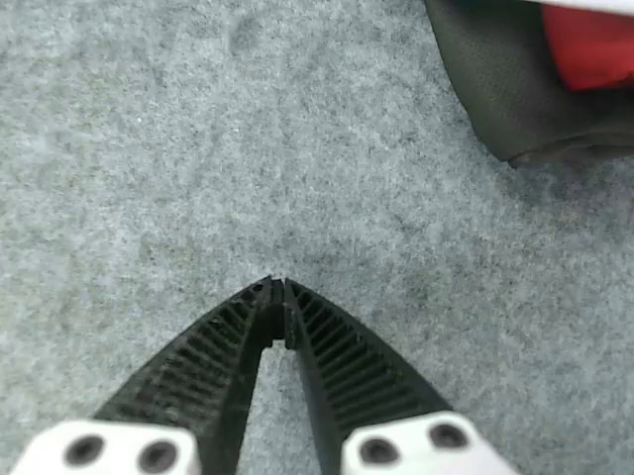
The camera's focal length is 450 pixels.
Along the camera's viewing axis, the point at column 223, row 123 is 145 mm out.
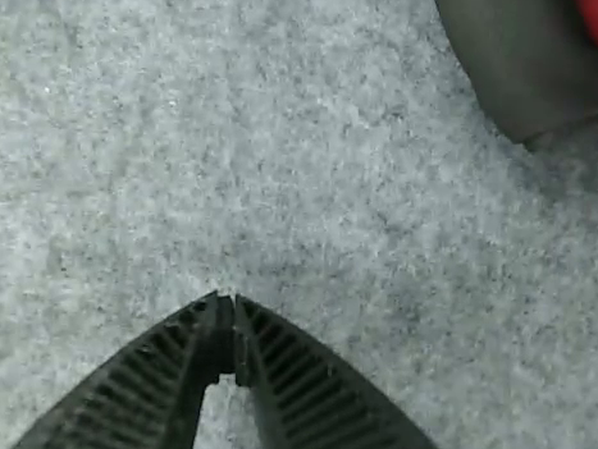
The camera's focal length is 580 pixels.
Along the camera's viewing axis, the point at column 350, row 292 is 142 mm out.
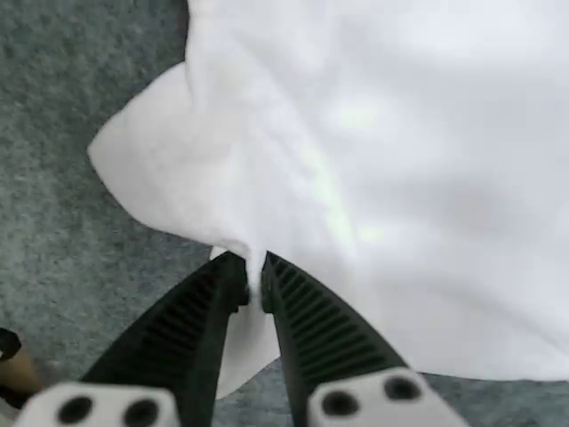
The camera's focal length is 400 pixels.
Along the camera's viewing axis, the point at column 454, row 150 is 123 mm out.
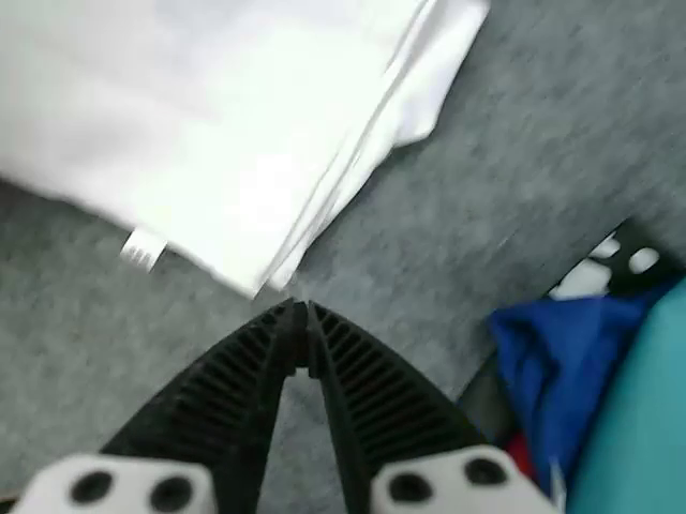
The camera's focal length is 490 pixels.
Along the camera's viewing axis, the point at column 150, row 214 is 206 mm out.
